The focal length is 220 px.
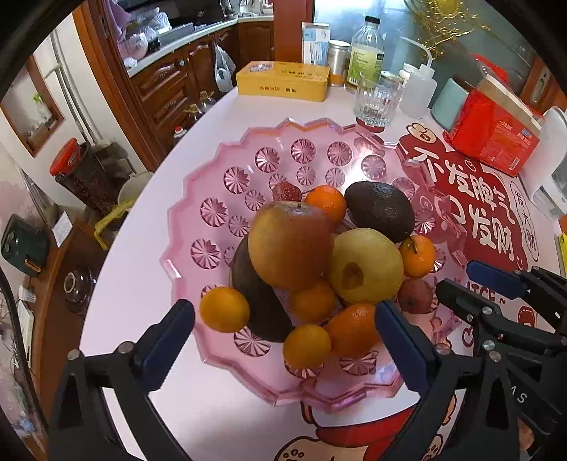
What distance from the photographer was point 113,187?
92.3 centimetres

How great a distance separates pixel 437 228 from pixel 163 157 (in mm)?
1262

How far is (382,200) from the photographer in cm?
18.0

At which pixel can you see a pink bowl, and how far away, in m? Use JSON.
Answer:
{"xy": [198, 231], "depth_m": 0.184}

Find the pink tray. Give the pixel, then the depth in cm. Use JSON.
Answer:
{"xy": [212, 184], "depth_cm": 20.1}

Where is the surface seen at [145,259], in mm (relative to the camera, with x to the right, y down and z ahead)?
(-164, 22, 226)

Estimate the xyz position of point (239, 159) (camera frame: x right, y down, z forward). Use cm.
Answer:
(-4.5, -8.6, 21.5)

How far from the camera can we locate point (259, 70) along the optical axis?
34.4cm

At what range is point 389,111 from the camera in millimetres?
307

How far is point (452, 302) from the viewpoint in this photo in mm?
107

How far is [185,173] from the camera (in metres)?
0.280

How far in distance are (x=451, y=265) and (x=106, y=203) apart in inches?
52.49

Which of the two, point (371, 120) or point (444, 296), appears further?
point (371, 120)

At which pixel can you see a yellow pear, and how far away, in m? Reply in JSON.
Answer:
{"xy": [365, 266], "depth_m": 0.156}

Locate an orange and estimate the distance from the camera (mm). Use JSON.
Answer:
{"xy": [307, 346], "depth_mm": 127}

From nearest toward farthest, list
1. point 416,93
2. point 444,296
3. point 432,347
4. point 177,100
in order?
point 432,347, point 444,296, point 416,93, point 177,100

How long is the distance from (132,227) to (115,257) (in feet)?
0.154

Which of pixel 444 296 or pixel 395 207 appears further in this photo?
pixel 395 207

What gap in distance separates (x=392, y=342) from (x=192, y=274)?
5.80 inches

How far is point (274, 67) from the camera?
13.83 inches

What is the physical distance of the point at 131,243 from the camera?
235 millimetres

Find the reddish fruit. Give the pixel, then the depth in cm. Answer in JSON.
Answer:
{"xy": [415, 296], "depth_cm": 15.1}

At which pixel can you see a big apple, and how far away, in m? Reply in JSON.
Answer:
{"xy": [289, 245], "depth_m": 0.139}
